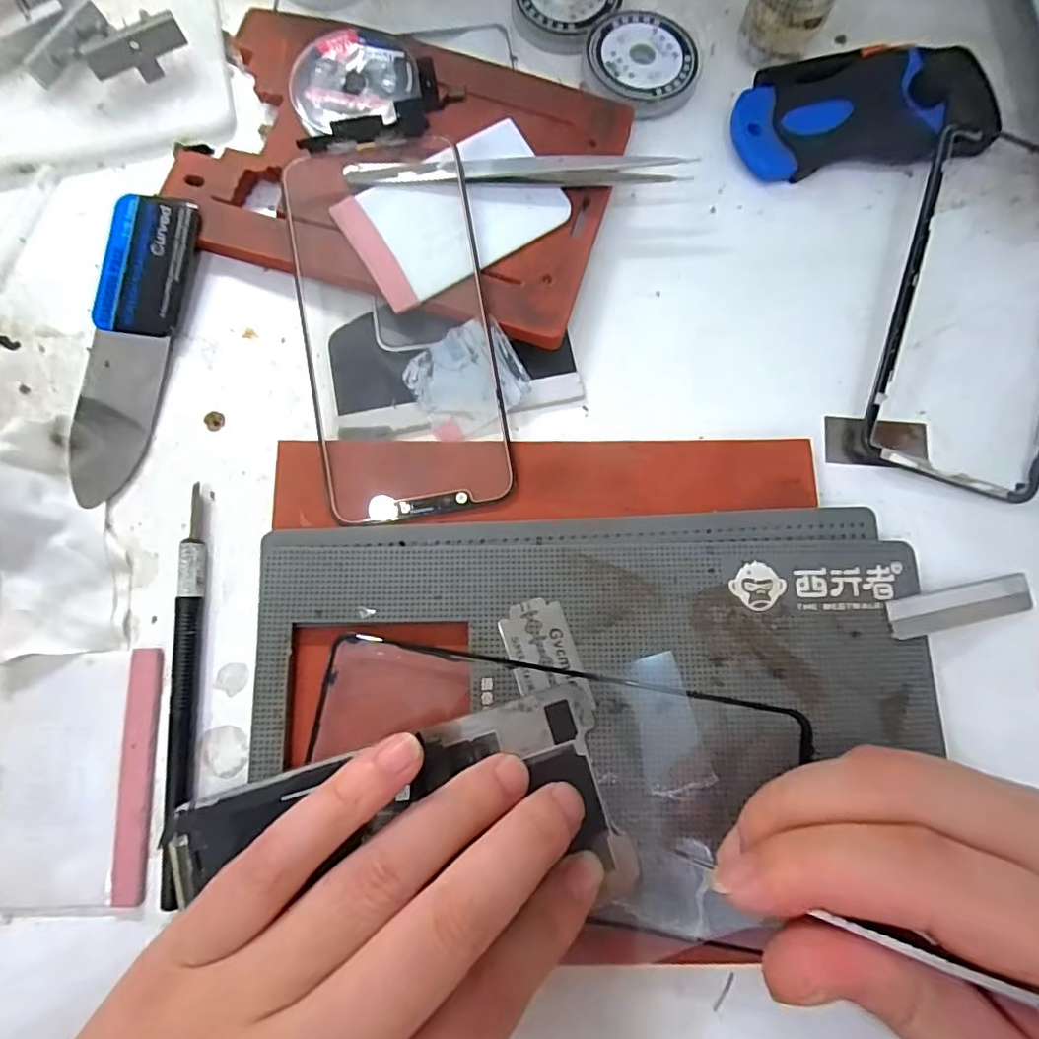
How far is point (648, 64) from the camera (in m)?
0.227
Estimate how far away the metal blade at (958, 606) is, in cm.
19.1
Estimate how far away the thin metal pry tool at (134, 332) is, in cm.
20.7
